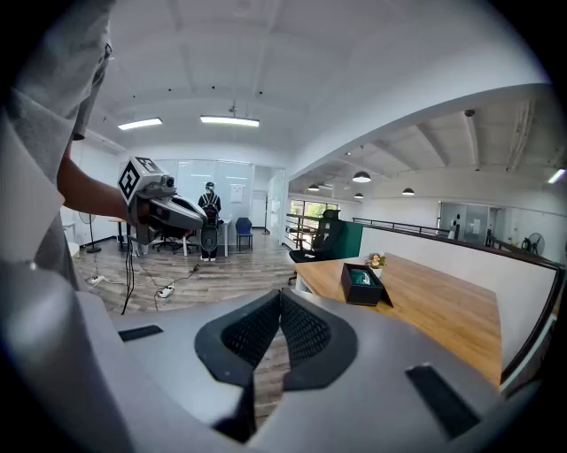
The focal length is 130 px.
Input: please estimate depth for pixel (215, 204)
Use meters. Digits only.
Output: 2.46
Input: please estimate depth for pixel (236, 210)
Use meters. Digits only.
Output: 3.68
Input: please estimate depth for the box at (362, 285)
Use meters. Digits only.
Output: 0.42
Input: please estimate depth for pixel (285, 191)
Use meters. Digits only.
Output: 4.11
Input: please estimate depth for pixel (266, 266)
Use meters. Digits only.
Output: 2.48
Input: please estimate depth for pixel (335, 103)
Use meters. Digits only.
Output: 1.83
Input: What is the depth value of pixel (169, 169), in meters? Digits only.
Output: 2.92
